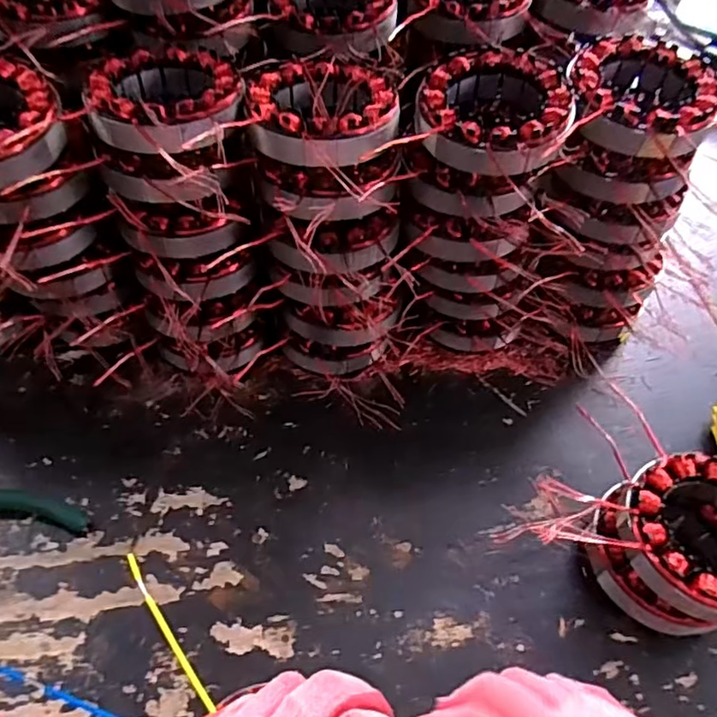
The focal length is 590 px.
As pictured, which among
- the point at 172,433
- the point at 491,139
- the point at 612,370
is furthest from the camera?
the point at 612,370

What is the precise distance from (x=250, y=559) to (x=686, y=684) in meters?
0.255

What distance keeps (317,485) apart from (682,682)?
235 mm

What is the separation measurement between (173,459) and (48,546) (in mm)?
87

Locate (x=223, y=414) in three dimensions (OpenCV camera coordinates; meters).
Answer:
(-0.095, 0.040, 0.414)

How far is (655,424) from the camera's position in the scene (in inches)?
16.94

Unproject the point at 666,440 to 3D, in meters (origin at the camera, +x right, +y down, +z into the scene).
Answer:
(0.222, 0.059, 0.423)

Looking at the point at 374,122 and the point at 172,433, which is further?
the point at 172,433

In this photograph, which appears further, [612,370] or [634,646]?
[612,370]

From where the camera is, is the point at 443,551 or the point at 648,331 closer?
the point at 443,551

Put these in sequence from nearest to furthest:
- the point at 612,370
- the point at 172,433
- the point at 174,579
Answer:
the point at 174,579 → the point at 172,433 → the point at 612,370

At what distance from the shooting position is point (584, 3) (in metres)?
0.406

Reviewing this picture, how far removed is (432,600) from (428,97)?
0.950 feet

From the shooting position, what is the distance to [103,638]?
0.324 m

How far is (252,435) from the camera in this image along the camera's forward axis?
0.406 metres

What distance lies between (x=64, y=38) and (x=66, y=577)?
1.088 feet

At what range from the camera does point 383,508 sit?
0.379 metres

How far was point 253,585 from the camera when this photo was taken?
34.5 cm

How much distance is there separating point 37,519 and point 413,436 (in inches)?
9.71

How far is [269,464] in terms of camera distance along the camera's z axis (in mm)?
394

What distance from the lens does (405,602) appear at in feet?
1.124

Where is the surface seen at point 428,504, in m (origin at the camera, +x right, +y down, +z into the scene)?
(0.046, 0.095, 0.383)

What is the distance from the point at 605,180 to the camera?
1.176 ft
